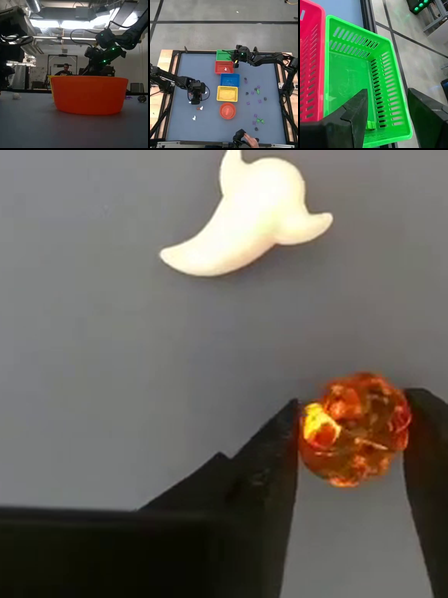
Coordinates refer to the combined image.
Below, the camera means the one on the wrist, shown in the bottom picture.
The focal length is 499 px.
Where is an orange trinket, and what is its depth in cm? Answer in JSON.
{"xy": [353, 428], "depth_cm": 9.2}
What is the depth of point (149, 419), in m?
0.108
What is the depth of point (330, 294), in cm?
10.7
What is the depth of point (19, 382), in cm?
10.7
